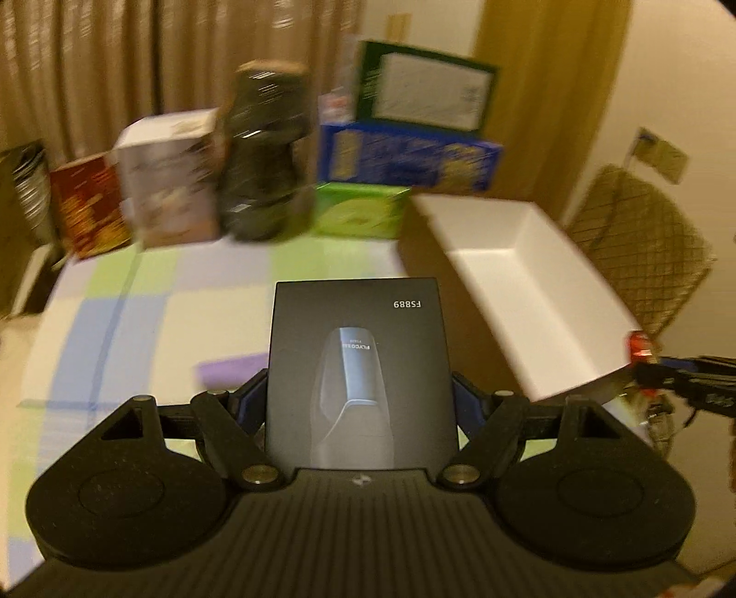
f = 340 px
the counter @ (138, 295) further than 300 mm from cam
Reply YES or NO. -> YES
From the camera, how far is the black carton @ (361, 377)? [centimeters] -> 13.4
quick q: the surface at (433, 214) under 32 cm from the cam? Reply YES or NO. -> NO
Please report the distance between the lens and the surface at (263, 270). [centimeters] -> 47.2
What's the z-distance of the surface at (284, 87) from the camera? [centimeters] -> 36.8
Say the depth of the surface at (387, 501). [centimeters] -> 5.4
